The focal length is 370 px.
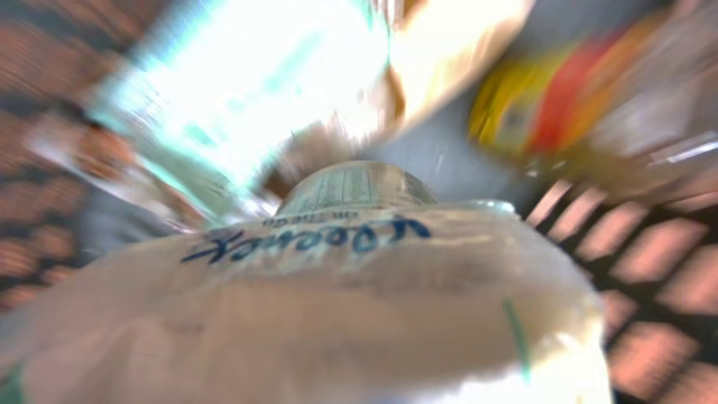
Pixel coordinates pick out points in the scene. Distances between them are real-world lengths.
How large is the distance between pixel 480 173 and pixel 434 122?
4.4cm

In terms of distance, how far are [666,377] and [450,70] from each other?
159mm

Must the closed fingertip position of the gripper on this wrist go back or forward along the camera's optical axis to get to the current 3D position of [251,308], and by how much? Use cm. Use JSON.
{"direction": "back", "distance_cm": 4.0}

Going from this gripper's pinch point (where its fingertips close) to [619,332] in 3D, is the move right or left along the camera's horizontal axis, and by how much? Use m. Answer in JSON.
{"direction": "right", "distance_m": 0.100}

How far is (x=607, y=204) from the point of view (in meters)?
0.17

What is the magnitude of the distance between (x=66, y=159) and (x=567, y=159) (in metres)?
0.23

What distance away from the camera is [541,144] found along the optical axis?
150mm

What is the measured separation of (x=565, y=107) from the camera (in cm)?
13.3

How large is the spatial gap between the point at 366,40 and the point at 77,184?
0.18 m

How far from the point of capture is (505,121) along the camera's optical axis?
0.17m

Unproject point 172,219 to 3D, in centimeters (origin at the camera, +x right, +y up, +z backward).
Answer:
(-10.4, -0.9, -20.1)

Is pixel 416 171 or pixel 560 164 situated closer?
pixel 560 164

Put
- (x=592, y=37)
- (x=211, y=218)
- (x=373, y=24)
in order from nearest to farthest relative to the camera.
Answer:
(x=373, y=24), (x=211, y=218), (x=592, y=37)

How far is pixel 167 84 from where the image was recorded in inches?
6.24

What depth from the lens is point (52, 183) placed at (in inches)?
7.33

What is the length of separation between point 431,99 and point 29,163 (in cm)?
20.0

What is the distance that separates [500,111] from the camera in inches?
7.17

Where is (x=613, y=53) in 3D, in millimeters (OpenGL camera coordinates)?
(83, 49, -119)

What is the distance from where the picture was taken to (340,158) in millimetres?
195

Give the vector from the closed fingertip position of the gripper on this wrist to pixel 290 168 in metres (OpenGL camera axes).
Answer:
(-0.035, 0.051, -0.094)

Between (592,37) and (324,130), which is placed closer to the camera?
(324,130)

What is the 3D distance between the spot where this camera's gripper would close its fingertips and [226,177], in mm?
103

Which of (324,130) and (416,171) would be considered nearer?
(324,130)

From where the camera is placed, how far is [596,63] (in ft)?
0.41

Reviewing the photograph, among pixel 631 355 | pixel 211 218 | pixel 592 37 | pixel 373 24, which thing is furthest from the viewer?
pixel 592 37

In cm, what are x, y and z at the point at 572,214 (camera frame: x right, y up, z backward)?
(11.1, -0.6, -19.0)

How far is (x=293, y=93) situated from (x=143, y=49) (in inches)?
3.78
